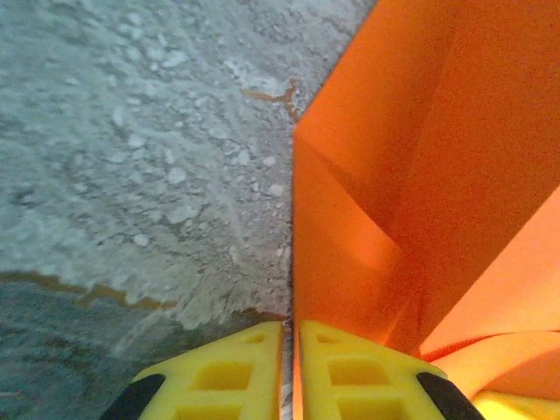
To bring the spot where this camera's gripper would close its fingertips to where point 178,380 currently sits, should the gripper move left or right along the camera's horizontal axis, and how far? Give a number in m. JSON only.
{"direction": "left", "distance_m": 0.020}

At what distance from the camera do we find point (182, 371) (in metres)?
0.065

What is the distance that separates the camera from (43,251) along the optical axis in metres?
0.053

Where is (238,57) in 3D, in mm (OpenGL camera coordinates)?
(-8, 28, -63)

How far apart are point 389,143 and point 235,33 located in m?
0.050

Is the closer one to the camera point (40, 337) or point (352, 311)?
point (40, 337)

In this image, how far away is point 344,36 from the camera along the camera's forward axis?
77mm

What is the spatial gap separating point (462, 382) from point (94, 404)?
0.099 metres

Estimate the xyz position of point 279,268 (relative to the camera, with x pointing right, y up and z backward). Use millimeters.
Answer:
(-1, -15, -90)

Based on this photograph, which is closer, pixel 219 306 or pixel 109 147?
pixel 109 147

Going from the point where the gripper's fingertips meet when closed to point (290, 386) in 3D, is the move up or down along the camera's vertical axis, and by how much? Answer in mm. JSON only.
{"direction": "down", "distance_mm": 22}

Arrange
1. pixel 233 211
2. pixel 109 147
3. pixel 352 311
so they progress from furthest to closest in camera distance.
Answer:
pixel 352 311
pixel 233 211
pixel 109 147

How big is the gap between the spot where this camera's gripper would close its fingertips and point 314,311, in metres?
0.011

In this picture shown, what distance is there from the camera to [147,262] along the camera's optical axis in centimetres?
6.5

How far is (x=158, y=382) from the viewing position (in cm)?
6.1

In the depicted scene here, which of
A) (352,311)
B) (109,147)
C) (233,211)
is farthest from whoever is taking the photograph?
(352,311)

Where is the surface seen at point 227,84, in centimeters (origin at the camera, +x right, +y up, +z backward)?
(-1.1, 2.3, -6.3)

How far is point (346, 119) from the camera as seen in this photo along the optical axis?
0.273 feet

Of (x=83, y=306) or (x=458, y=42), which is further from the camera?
(x=458, y=42)

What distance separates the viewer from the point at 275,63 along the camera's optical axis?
68 millimetres

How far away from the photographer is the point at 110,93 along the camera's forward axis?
52mm

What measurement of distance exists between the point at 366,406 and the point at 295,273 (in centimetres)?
4.0

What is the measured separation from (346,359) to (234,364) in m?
0.023

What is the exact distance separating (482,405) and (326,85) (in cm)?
10.9

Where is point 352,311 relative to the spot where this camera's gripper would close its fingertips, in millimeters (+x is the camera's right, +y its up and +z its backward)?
(19, 5, -9)

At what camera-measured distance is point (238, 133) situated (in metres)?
0.068

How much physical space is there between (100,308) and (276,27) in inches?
2.45
